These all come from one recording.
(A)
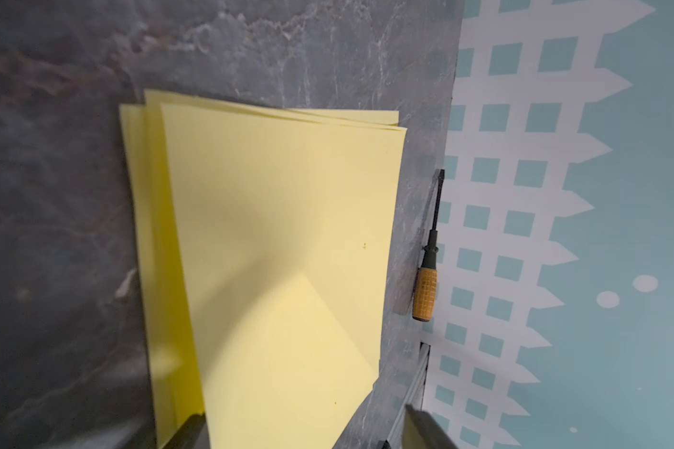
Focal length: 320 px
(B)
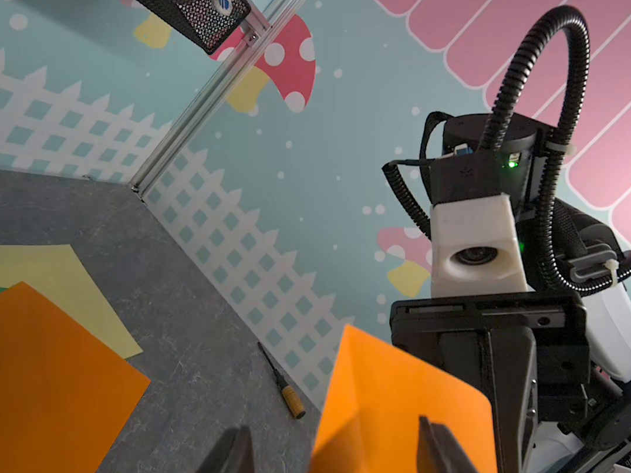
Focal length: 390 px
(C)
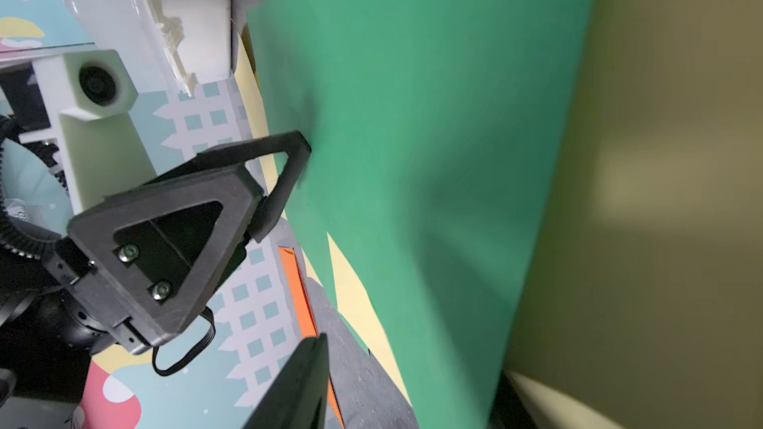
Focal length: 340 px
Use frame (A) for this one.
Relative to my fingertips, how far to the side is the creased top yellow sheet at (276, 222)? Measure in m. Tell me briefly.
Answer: Best guess: 0.01 meters to the left.
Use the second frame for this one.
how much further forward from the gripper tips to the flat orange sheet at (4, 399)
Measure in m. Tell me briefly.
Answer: About 0.20 meters.
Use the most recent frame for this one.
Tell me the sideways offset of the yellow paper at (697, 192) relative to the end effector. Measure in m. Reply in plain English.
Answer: 0.04 meters to the right to line up with the yellow paper at (697, 192).
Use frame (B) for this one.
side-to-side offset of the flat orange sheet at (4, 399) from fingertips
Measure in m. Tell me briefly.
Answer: Maybe 0.30 meters to the left.
